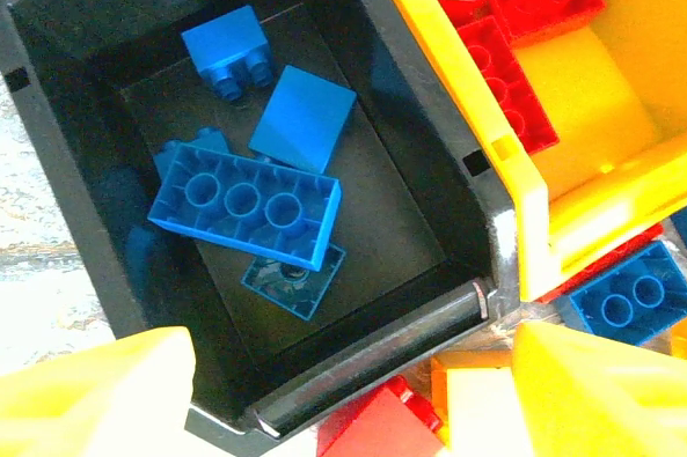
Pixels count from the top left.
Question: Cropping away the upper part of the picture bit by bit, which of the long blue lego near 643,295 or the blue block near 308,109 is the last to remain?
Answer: the long blue lego

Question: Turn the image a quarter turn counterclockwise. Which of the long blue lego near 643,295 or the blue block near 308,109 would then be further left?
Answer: the blue block

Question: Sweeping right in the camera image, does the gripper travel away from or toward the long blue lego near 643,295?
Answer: toward

